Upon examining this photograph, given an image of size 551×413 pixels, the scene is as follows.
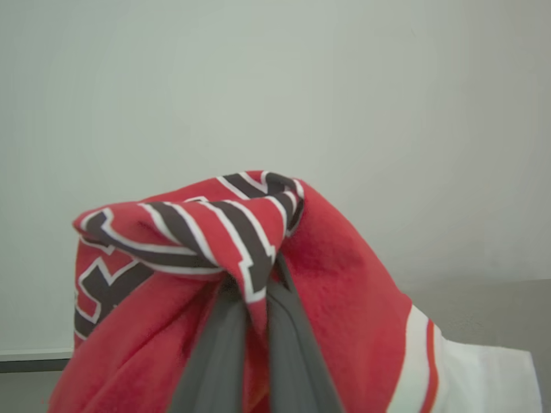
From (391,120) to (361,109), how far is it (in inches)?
3.05

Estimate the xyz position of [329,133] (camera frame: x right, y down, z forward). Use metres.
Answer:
(0.117, -0.158, 0.635)

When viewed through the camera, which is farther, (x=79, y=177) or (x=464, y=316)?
(x=79, y=177)

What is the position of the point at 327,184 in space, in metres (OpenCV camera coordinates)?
(0.119, -0.049, 0.666)

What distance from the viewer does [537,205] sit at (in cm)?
78.9

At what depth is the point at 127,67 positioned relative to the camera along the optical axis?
0.532 metres

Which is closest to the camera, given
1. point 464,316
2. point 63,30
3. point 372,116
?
point 464,316

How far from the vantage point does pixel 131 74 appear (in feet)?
1.758

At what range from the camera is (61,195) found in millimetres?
564

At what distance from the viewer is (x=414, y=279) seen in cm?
78.8

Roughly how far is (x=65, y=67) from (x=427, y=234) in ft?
2.912

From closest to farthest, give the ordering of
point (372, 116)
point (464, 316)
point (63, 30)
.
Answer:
point (464, 316) < point (63, 30) < point (372, 116)

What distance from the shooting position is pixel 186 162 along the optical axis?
59.6 centimetres

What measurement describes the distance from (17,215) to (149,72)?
410 millimetres

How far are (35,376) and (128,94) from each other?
73.2cm

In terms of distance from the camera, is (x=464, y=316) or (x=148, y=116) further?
(x=148, y=116)

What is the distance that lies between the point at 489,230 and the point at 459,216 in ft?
0.382

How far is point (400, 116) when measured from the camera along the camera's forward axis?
2.135 feet

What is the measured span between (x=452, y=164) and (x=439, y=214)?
5.09 inches

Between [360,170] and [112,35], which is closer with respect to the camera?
[112,35]

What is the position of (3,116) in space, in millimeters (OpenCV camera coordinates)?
(-519, -174, 508)

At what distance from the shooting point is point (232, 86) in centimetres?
57.5

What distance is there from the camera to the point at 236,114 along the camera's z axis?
1.936ft
